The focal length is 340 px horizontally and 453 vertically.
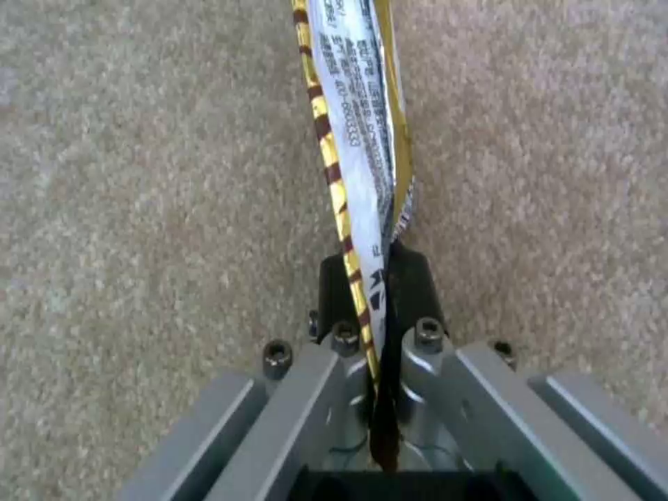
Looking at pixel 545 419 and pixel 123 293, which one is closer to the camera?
pixel 545 419

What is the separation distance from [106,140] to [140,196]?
2.3cm

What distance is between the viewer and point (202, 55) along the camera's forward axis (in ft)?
0.463

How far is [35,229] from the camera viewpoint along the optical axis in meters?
0.129

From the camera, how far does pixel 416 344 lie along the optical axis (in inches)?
3.55

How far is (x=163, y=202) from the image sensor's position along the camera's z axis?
0.431 feet

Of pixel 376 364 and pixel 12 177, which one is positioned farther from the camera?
pixel 12 177

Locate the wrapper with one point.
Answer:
(355, 126)

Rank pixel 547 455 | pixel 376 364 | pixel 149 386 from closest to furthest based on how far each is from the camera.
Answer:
pixel 547 455 < pixel 376 364 < pixel 149 386

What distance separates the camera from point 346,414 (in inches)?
3.55

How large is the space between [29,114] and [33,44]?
0.024m

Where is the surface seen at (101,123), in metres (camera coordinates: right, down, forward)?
(-0.093, -0.039, 0.135)

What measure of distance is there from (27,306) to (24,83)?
70 mm

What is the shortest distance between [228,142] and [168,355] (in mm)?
66

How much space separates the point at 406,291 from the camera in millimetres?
104

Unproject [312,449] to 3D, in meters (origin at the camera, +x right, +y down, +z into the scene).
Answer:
(-0.005, 0.032, 0.072)

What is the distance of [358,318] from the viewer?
9.8 centimetres

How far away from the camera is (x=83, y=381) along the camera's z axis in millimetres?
119
